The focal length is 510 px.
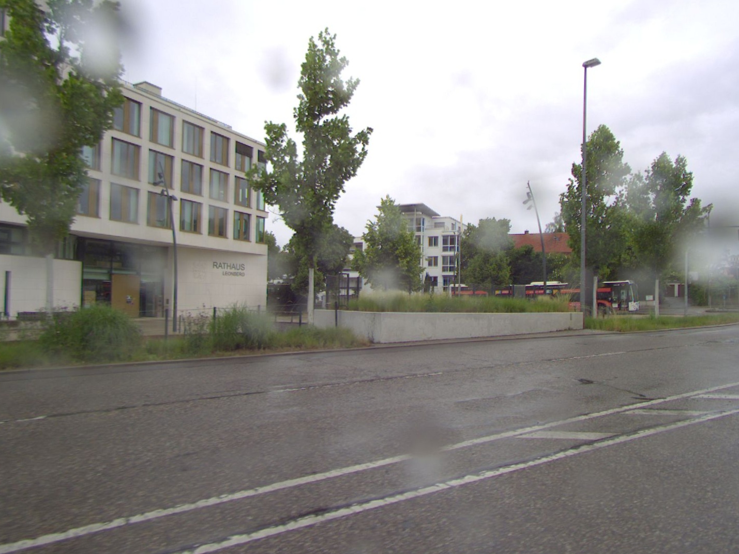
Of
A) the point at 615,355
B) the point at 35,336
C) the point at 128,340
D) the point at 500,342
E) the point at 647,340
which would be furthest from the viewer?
the point at 647,340

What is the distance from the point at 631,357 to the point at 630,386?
3938mm

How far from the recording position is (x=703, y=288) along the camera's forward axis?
57.5m

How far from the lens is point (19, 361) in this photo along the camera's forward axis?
874 centimetres

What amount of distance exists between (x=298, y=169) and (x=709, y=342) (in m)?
11.9

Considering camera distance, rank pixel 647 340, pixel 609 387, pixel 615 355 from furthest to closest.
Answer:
pixel 647 340 > pixel 615 355 > pixel 609 387

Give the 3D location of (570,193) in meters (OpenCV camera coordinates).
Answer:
(8.33, -3.35, 21.20)

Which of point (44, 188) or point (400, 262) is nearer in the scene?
point (44, 188)

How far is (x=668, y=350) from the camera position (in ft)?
39.8

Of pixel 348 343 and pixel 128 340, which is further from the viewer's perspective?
pixel 348 343

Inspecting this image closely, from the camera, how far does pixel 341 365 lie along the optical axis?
9.27 metres

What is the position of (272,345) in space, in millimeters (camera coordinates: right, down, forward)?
(-2174, 1484, 11321)

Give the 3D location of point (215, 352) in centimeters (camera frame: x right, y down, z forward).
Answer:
(-317, 150, 1050)

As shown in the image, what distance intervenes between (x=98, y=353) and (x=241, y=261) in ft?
139

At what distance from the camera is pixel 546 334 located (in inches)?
629

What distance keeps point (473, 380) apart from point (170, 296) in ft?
138

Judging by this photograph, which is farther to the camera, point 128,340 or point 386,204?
point 386,204

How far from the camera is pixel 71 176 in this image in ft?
32.8

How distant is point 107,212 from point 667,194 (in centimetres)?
3619

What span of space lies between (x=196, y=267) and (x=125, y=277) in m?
6.45

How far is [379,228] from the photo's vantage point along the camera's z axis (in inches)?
1135

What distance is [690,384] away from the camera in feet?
26.2

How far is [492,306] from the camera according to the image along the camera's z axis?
51.8ft
